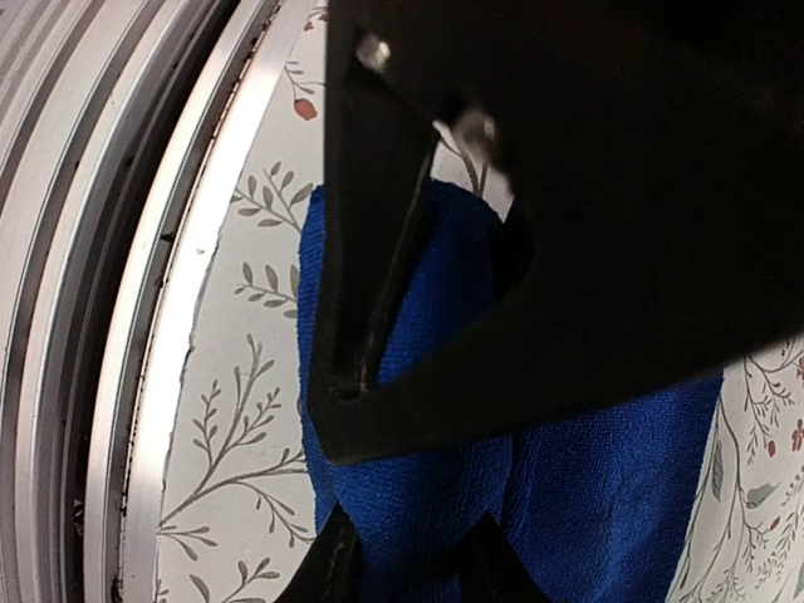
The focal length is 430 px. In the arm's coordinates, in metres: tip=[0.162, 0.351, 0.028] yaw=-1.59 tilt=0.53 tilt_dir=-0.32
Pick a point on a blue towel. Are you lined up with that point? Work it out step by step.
Blue towel: at (604, 491)
Where the gripper would land: (409, 516)
Gap right in the picture ≈ 0.067 m
Gap up in the picture ≈ -0.011 m, after correcting for the viewing angle (in raw pixels, the point is above the landing spot)
Picture right, in the arm's axes = (cos(yaw), sin(yaw)) = (cos(-1.59), sin(-1.59)) = (-0.019, -1.000)
Picture up, in the arm's axes = (-sin(yaw), cos(yaw)) = (1.000, -0.019)
Move = gap right × picture right + gap up × picture up = 0.067 × (-0.019, -1.000) + (-0.011) × (1.000, -0.019) = (-0.012, -0.067) m
Target = tip + move = (0.162, 0.351) + (-0.012, -0.067) = (0.150, 0.284) m
Distance to move = √((-0.012)² + (-0.067)²) = 0.068 m
Lined up (within 0.02 m)? 0.068 ≥ 0.02, so no
